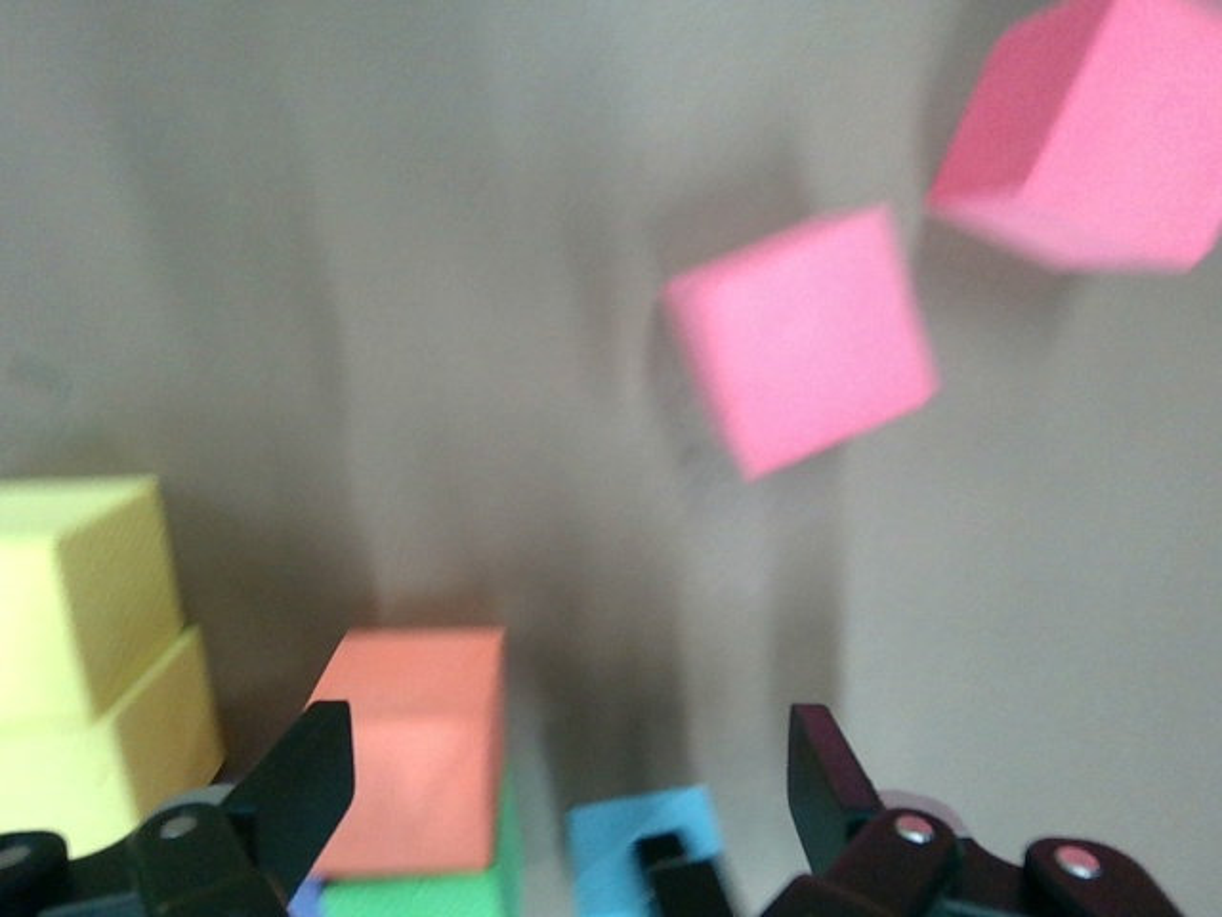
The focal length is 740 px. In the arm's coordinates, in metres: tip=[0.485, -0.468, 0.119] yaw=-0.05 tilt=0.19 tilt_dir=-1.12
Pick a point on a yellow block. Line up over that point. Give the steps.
Yellow block: at (90, 612)
Going straight down, the gripper lands at: (560, 545)
Offset right in the image: about -0.149 m
Offset up in the image: about 0.002 m
Image right, in the arm's axes = (cos(yaw), sin(yaw)) = (cos(-0.05), sin(-0.05)) = (0.999, -0.050)
Image up, in the arm's axes = (-sin(yaw), cos(yaw)) = (0.050, 0.999)
Move = offset right * image right + offset up * image up = -0.149 * (0.999, -0.050) + 0.002 * (0.050, 0.999) = (-0.149, 0.009) m
Target = tip + move = (0.485, -0.468) + (-0.149, 0.009) = (0.336, -0.459) m
Length of the move = sqrt((-0.149)^2 + 0.009^2) = 0.149 m
Lined up already (within 0.02 m)? 0.149 >= 0.02, so no
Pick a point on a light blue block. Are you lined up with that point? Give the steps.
Light blue block: at (608, 879)
Going straight down, the gripper lands at: (560, 545)
Offset right in the image: about 0.012 m
Offset up in the image: about -0.117 m
Image right, in the arm's axes = (cos(yaw), sin(yaw)) = (cos(-0.05), sin(-0.05)) = (0.999, -0.050)
Image up, in the arm's axes = (-sin(yaw), cos(yaw)) = (0.050, 0.999)
Move = offset right * image right + offset up * image up = 0.012 * (0.999, -0.050) + (-0.117) * (0.050, 0.999) = (0.006, -0.117) m
Target = tip + move = (0.485, -0.468) + (0.006, -0.117) = (0.491, -0.585) m
Length of the move = sqrt(0.006^2 + (-0.117)^2) = 0.117 m
Lined up (within 0.02 m)? 0.117 >= 0.02, so no
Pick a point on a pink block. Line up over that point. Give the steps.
Pink block: at (1083, 161)
Going straight down, the gripper lands at: (560, 545)
Offset right in the image: about 0.152 m
Offset up in the image: about 0.131 m
Image right, in the arm's axes = (cos(yaw), sin(yaw)) = (cos(-0.05), sin(-0.05)) = (0.999, -0.050)
Image up, in the arm's axes = (-sin(yaw), cos(yaw)) = (0.050, 0.999)
Move = offset right * image right + offset up * image up = 0.152 * (0.999, -0.050) + 0.131 * (0.050, 0.999) = (0.158, 0.123) m
Target = tip + move = (0.485, -0.468) + (0.158, 0.123) = (0.643, -0.345) m
Length of the move = sqrt(0.158^2 + 0.123^2) = 0.200 m
Lined up already (within 0.02 m)? 0.200 >= 0.02, so no
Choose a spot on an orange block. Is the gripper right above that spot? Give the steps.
Orange block: at (422, 688)
Going straight down, the gripper lands at: (560, 545)
Offset right in the image: about -0.047 m
Offset up in the image: about -0.027 m
Image right, in the arm's axes = (cos(yaw), sin(yaw)) = (cos(-0.05), sin(-0.05)) = (0.999, -0.050)
Image up, in the arm's axes = (-sin(yaw), cos(yaw)) = (0.050, 0.999)
Move = offset right * image right + offset up * image up = -0.047 * (0.999, -0.050) + (-0.027) * (0.050, 0.999) = (-0.048, -0.025) m
Target = tip + move = (0.485, -0.468) + (-0.048, -0.025) = (0.437, -0.493) m
Length of the move = sqrt((-0.048)^2 + (-0.025)^2) = 0.054 m
Lined up (within 0.02 m)? 0.054 >= 0.02, so no
